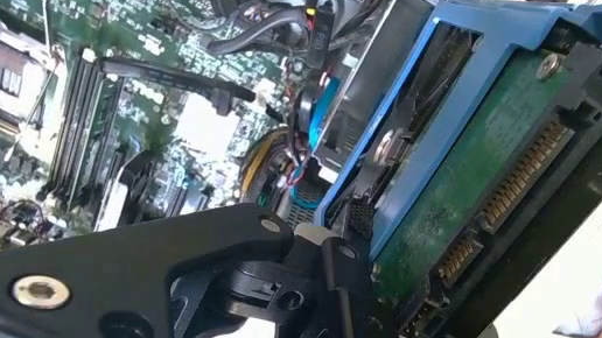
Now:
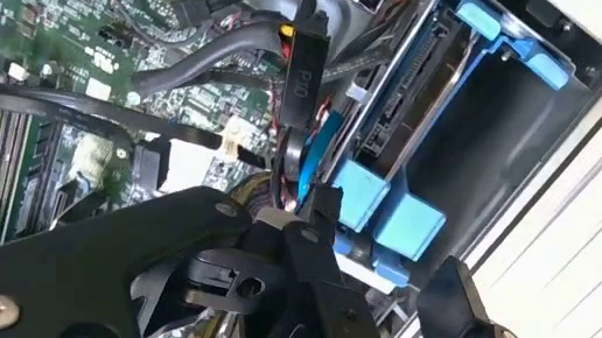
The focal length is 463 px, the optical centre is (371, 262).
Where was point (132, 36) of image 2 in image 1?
[175, 25]
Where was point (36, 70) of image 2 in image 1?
[101, 54]
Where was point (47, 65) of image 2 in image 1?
[109, 50]
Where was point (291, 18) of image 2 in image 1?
[299, 8]
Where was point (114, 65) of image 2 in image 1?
[161, 49]
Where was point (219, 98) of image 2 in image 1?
[243, 73]
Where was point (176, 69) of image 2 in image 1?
[238, 38]
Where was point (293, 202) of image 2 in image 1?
[304, 148]
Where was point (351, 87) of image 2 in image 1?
[347, 57]
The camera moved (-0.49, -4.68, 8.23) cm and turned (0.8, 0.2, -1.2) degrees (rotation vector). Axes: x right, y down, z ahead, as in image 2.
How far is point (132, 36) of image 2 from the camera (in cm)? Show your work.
Match in image 1: (175, 25)
Lens distortion: small
With the camera's turn undone = (175, 25) rotated by (-0.8, -0.2, 1.2) degrees = (179, 29)
Parallax in x = 179 - 132 = 47 px
Pixels from centre = 179 - 371 = -192 px
Depth = (focal length * move right - pixels from centre * move ahead) / parallax = (463 * (-0.49) - (-192) * 8.23) / 47 = (-226.87 - (-1580.16)) / 47 = 1353.29 / 47 = 28.8 cm
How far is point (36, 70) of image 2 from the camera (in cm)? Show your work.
Match in image 1: (101, 54)
Lens distortion: small
With the camera's turn undone = (101, 54) rotated by (-0.8, -0.2, 1.2) degrees = (105, 56)
Parallax in x = 105 - 36 = 69 px
Pixels from centre = 105 - 371 = -266 px
Depth = (focal length * move right - pixels from centre * move ahead) / parallax = (463 * (-0.49) - (-266) * 8.23) / 69 = (-226.87 - (-2189.18)) / 69 = 1962.31 / 69 = 28.4 cm
